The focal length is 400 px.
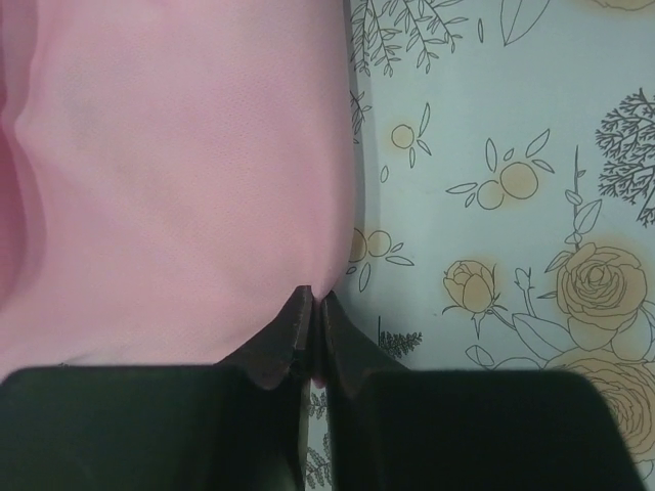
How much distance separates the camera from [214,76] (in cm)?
14.9

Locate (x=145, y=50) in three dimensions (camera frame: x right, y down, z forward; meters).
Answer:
(-0.068, -0.078, 0.155)

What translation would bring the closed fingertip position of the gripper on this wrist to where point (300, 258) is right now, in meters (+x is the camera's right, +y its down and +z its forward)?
(-0.006, -0.015, 0.001)

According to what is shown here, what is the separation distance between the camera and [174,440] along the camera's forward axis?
0.097ft

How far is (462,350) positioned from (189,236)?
111mm

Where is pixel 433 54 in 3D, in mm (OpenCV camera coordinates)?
(40, -68, 138)

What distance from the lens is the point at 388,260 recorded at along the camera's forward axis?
0.481 feet

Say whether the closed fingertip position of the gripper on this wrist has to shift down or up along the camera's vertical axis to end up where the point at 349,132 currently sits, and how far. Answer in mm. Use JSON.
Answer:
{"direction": "up", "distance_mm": 60}

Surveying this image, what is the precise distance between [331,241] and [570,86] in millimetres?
93

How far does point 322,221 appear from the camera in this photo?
145 millimetres

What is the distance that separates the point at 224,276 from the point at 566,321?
0.401 ft

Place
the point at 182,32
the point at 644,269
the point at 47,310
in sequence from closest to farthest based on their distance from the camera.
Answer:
the point at 644,269, the point at 182,32, the point at 47,310

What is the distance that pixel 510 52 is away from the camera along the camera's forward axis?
13.2 centimetres

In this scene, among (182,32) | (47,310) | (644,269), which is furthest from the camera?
(47,310)

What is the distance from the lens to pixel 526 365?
0.447 feet

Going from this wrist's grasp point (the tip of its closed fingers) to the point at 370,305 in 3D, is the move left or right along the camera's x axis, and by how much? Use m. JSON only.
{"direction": "right", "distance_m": 0.020}

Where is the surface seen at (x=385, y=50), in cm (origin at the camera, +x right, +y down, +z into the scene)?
(2.4, -7.1, 14.3)

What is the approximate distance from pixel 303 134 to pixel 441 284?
7.3 cm

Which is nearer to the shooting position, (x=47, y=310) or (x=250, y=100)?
(x=250, y=100)

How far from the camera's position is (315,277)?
0.480 ft

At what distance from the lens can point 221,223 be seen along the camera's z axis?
155 millimetres

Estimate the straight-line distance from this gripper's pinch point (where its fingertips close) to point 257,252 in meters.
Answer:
0.028

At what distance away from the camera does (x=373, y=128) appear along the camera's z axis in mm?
145

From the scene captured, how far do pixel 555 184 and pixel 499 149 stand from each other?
21mm

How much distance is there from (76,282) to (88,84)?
8.3 cm

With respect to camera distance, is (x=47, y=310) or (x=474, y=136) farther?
(x=47, y=310)

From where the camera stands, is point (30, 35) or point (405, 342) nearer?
point (405, 342)
